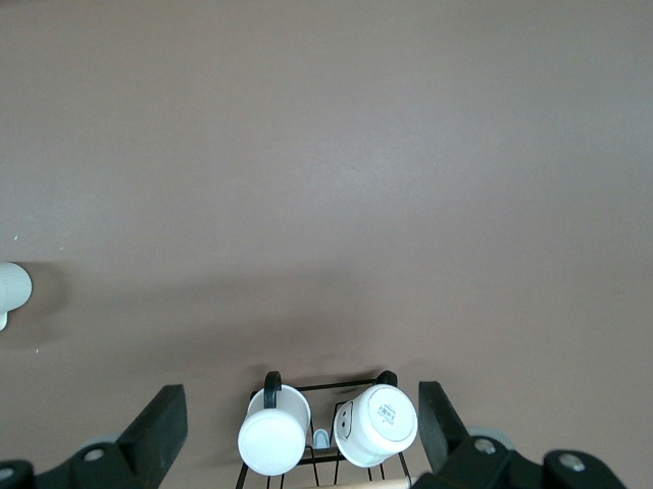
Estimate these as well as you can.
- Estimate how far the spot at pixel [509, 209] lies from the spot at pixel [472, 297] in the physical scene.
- About 15.4 centimeters apart.
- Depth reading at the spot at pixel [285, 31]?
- The depth is 59.5 centimeters.
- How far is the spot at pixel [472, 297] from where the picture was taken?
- That's 64.3 centimeters.
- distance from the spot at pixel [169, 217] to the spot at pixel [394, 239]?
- Straight line: 35.6 centimeters.
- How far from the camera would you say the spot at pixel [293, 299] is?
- It's about 63.6 centimeters away.
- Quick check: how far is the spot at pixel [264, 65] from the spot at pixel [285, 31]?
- Close to 6.0 centimeters.
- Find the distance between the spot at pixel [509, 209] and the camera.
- 63.0 centimeters or so.
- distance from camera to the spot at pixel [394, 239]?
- Estimated at 63.1 centimeters.
